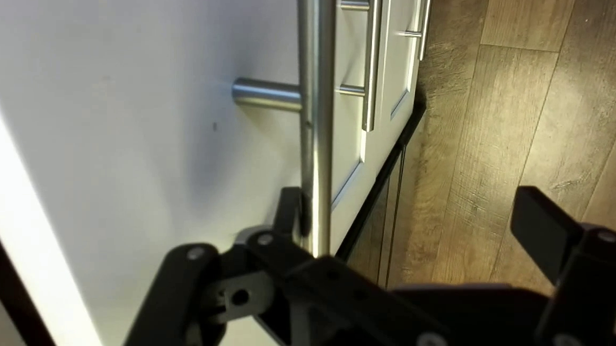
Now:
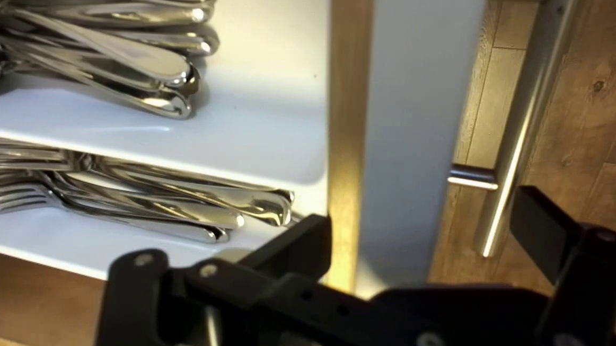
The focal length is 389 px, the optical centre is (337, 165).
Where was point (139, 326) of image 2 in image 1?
on the gripper
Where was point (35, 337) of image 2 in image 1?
out of view
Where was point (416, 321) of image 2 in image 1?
on the gripper
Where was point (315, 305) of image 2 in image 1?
on the gripper
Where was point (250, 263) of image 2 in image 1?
on the gripper
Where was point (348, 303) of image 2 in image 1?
on the gripper
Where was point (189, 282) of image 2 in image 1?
on the gripper
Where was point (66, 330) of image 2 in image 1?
out of view
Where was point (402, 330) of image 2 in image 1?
on the gripper
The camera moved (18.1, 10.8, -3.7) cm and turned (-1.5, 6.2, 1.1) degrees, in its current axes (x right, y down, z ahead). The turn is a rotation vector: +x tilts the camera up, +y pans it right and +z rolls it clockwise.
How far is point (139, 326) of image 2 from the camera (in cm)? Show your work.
In image 1: it moves with the camera, so can't triangulate
Estimated depth: about 8.2 cm
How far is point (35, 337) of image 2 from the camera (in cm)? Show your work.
In image 1: out of view, so can't triangulate
Estimated depth: about 24.4 cm
